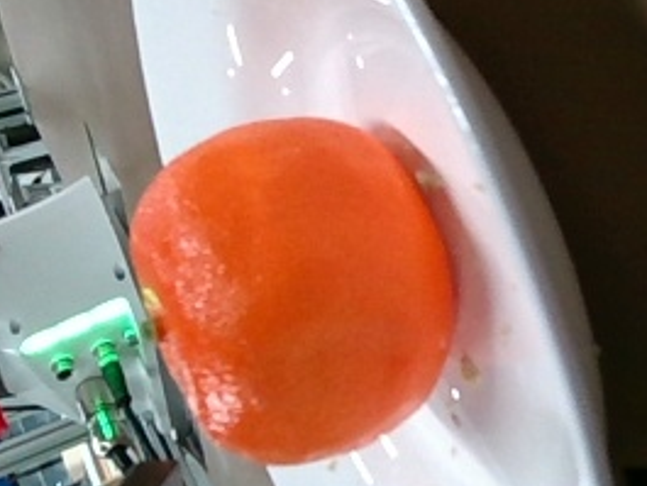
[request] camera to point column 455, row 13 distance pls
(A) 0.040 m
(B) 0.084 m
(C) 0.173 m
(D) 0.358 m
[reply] (C)
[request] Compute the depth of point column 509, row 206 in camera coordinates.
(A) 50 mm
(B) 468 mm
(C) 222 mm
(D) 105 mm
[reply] (D)
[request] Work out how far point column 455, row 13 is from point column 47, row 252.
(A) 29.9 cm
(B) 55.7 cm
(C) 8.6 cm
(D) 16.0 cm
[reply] (B)
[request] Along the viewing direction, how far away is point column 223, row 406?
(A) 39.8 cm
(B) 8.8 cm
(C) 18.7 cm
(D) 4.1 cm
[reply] (C)
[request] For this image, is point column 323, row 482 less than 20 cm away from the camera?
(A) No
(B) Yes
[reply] (A)
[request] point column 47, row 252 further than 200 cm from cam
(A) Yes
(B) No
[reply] (B)
